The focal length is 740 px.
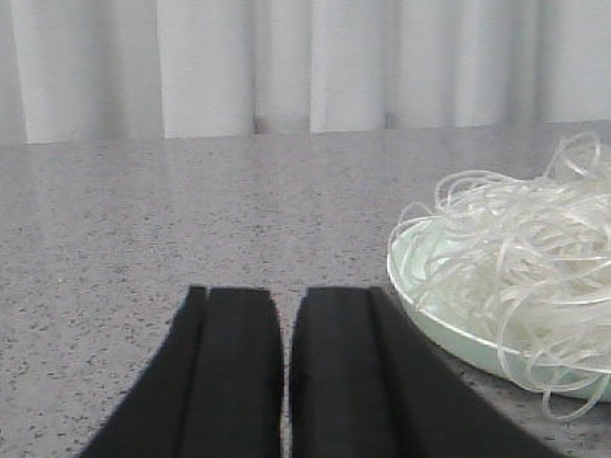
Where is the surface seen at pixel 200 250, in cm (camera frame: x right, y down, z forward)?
(-6.4, 1.3, 45.4)

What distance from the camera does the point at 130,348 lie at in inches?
13.62

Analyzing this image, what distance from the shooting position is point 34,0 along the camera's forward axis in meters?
0.67

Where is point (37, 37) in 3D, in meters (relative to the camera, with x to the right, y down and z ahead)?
(-0.253, -0.181, 0.685)

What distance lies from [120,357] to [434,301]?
0.15 meters

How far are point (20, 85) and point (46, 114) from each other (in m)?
0.04

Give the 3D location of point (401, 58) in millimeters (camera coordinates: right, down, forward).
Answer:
(97, -172, 737)

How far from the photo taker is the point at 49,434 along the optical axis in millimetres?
288

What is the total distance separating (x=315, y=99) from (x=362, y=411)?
64.0 centimetres

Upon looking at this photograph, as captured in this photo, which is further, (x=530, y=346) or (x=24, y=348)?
(x=24, y=348)

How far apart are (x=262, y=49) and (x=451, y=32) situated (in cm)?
18.5

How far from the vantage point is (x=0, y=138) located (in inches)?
29.19

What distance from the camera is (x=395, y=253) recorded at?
1.275 feet

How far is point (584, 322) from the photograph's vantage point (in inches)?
11.04

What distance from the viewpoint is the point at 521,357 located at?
11.45 inches

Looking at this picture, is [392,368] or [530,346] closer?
[392,368]

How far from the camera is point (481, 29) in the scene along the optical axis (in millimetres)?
695

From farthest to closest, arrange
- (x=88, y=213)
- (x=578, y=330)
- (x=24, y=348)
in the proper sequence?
1. (x=88, y=213)
2. (x=24, y=348)
3. (x=578, y=330)

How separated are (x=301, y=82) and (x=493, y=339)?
0.46 meters

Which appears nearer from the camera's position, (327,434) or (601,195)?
(327,434)

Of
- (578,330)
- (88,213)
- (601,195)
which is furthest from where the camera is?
(88,213)

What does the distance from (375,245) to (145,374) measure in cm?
36.4

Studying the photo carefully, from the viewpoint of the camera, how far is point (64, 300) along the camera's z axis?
0.40 m
